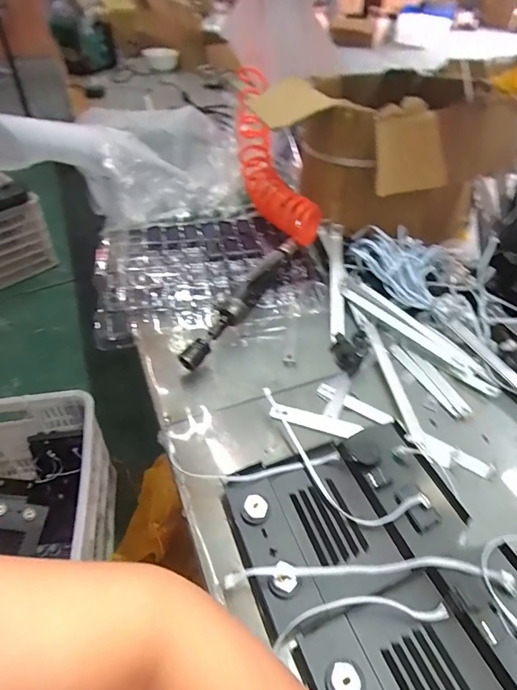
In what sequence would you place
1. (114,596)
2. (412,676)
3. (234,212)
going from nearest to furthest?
(114,596), (412,676), (234,212)

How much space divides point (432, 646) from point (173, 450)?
0.312 meters

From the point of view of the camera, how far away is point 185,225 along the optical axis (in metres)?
0.788

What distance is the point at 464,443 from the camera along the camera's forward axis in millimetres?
509

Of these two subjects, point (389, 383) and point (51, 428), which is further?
point (51, 428)

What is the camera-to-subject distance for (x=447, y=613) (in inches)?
14.27

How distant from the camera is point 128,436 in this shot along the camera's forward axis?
1445 millimetres

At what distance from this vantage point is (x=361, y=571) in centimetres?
37.5

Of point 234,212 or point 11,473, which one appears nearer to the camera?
point 234,212

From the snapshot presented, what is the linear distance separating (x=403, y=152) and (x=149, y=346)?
44.5cm

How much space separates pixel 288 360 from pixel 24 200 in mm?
2123

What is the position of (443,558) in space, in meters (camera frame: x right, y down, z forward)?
(0.170, 0.197, 0.385)

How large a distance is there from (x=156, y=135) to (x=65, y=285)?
1471mm

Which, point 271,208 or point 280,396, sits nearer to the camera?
point 280,396

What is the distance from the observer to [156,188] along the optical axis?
0.811 m

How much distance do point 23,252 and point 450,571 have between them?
243.2 centimetres

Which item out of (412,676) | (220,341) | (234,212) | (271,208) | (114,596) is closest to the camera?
(114,596)

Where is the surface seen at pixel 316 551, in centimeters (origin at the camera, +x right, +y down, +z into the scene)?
(5.7, 20.3, 41.1)

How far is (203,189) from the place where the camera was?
0.822 m

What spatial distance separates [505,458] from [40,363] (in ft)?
5.870

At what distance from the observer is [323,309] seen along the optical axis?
65.7 cm

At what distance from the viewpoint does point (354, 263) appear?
2.283ft

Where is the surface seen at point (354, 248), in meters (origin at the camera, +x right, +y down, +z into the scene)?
(0.159, -0.161, 0.693)
